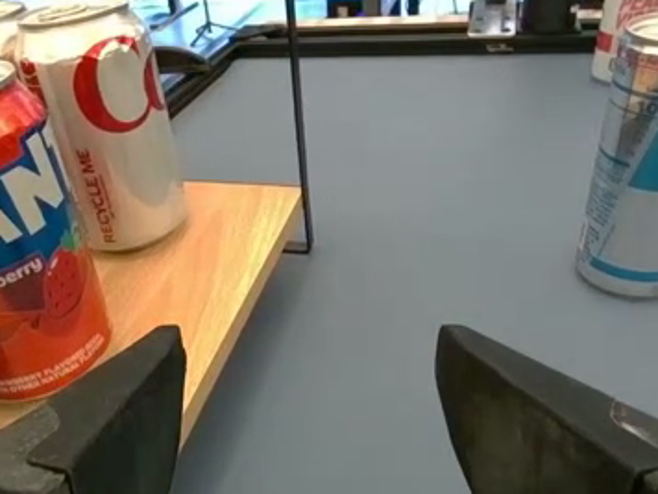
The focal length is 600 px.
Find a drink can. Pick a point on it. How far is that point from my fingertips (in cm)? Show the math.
Where the fingertips would meet: at (310, 357), depth ≈ 11.0 cm
Drink can: at (87, 58), depth ≈ 26.5 cm
Forward = object depth - fingertip depth = 26.5 - 11.0 = 15.5 cm
Right of the fingertips ≈ -8.4 cm
Down from the fingertips ≈ -10.5 cm
Total distance = √(forward² + right² + down²) = √(15.5² + (-8.4)² + (-10.5)²) = 20.5 cm
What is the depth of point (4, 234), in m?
0.201
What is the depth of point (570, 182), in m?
0.440
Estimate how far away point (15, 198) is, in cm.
19.8
